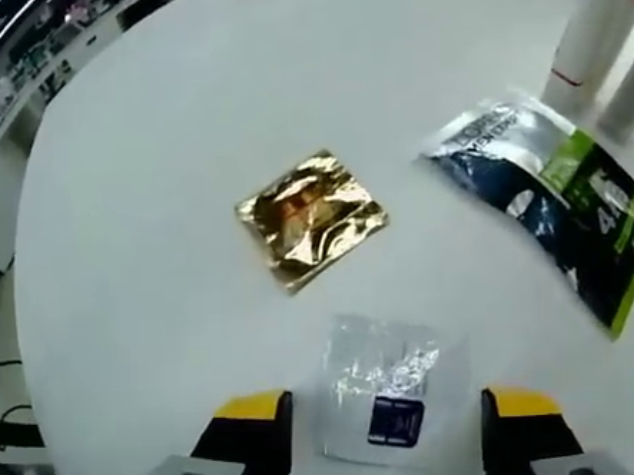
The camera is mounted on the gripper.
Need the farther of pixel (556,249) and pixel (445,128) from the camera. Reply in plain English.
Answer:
Measured from the camera, the farther of pixel (556,249) and pixel (445,128) is pixel (445,128).
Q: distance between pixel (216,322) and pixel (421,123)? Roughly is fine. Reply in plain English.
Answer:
A string stretched from pixel (216,322) to pixel (421,123) would measure 17 cm.
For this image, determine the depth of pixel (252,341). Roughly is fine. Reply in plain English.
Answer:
Pixel (252,341) sits 14 cm from the camera.
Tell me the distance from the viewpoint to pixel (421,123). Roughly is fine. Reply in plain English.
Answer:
The distance from the camera to pixel (421,123) is 17 cm.
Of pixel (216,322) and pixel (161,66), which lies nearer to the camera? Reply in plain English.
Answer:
Between pixel (216,322) and pixel (161,66), the one closer to the camera is pixel (216,322).
